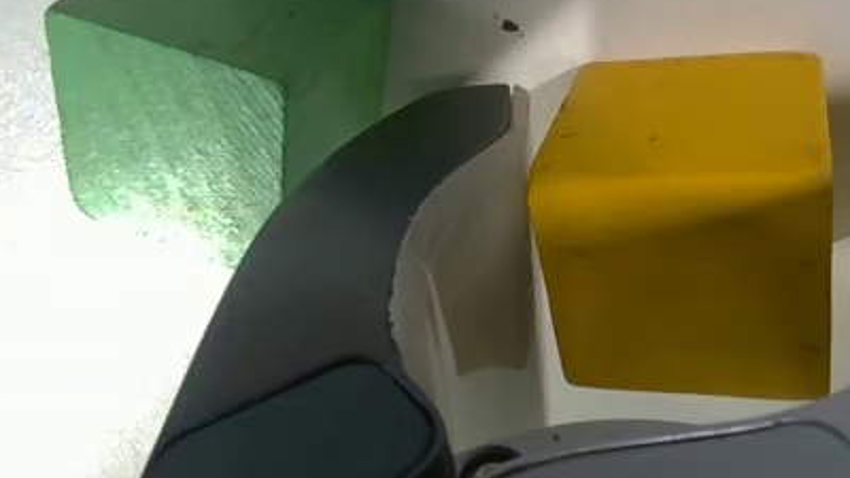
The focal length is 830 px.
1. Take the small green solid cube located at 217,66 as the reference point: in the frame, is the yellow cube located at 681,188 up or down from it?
Down
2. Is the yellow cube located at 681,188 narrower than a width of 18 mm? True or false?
False
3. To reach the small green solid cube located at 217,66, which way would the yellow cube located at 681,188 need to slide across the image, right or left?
Left
